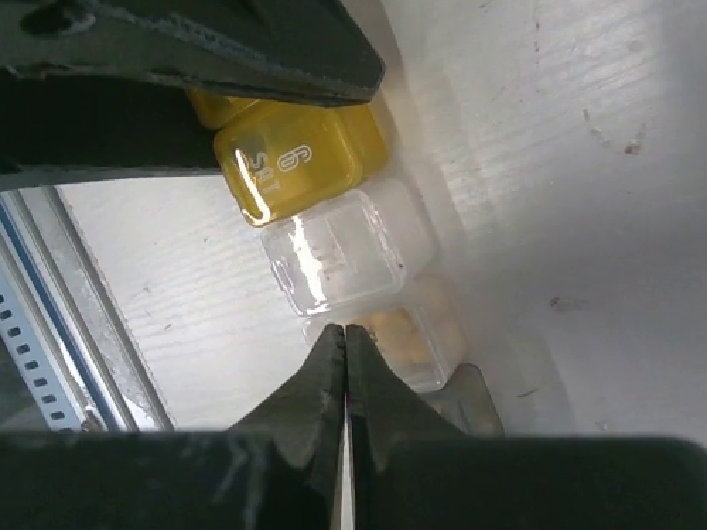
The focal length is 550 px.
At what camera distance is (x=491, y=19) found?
0.424 feet

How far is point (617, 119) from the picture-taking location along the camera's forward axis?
0.123 m

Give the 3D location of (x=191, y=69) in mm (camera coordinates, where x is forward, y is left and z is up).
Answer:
(98, 29, 35)

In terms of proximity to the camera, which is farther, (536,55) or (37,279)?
(37,279)

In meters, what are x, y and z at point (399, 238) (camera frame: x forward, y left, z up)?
(0.144, -0.012, 0.007)

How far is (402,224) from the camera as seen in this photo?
14.7 centimetres

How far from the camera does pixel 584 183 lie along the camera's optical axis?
0.428ft

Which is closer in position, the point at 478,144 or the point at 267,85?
the point at 267,85

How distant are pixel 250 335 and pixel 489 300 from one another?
9.5 centimetres

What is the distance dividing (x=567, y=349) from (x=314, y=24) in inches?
4.04

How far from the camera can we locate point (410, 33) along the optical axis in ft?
0.460

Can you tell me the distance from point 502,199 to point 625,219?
0.096 feet

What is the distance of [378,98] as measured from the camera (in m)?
0.150

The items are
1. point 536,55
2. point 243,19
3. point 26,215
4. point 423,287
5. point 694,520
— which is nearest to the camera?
point 694,520

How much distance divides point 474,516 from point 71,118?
0.131 meters

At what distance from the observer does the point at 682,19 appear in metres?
0.111

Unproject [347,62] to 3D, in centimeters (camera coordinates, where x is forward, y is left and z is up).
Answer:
(12.5, 0.1, 4.6)

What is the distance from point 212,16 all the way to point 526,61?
0.073m

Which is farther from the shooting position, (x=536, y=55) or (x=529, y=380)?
(x=529, y=380)

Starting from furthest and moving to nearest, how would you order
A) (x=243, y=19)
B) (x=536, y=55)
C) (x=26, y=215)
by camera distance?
(x=26, y=215), (x=536, y=55), (x=243, y=19)

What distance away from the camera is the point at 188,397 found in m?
0.241

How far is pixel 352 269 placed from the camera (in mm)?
147

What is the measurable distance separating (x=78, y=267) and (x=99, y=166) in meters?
0.147
